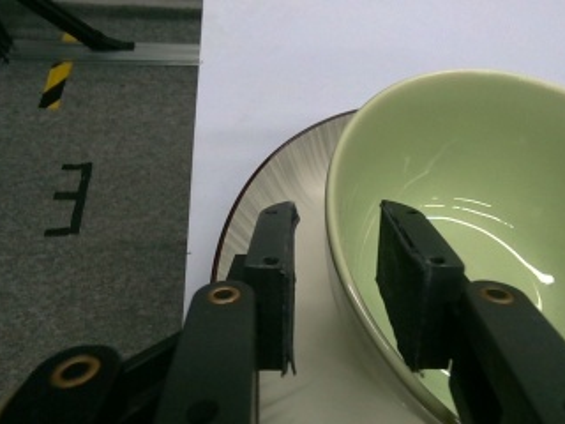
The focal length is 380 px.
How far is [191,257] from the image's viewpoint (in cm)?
16.1

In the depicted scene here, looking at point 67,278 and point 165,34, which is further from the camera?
point 165,34

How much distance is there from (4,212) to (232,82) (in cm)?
86.5

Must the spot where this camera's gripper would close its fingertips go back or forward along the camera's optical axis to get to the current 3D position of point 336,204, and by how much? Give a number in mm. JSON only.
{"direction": "back", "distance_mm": 19}

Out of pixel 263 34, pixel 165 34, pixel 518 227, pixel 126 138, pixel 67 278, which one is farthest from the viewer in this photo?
pixel 165 34

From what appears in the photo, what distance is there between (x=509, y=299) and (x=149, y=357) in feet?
0.206

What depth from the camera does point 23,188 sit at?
895mm

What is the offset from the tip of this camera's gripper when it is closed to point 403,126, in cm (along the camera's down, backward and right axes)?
(-3.7, -1.7, 2.7)

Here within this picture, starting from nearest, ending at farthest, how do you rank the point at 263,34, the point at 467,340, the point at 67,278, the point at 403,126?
1. the point at 467,340
2. the point at 403,126
3. the point at 263,34
4. the point at 67,278

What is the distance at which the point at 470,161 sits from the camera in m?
0.150

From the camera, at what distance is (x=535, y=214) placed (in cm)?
15.2

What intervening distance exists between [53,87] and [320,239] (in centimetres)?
115.8

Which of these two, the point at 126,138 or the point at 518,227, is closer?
the point at 518,227

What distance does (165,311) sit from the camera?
766 millimetres

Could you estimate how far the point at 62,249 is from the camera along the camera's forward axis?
82.4 centimetres

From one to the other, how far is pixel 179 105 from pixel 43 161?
359 mm

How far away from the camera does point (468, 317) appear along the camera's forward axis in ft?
0.212

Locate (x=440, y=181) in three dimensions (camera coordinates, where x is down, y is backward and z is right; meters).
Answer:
(-0.013, -0.154, 0.065)

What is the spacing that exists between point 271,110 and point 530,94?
0.125 m

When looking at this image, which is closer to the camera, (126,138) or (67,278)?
(67,278)

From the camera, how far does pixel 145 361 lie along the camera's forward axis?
2.54 inches

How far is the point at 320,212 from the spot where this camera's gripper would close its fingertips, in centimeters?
5.5

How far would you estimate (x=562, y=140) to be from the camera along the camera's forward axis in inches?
5.31

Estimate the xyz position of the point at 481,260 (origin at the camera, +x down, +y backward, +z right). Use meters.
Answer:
(0.020, -0.157, 0.083)

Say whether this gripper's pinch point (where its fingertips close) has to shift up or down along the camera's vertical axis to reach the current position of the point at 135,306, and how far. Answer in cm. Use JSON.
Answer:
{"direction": "down", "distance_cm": 18.0}

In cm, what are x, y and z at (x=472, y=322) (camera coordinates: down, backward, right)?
(1.9, -6.3, 3.2)

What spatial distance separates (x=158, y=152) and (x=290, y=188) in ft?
2.886
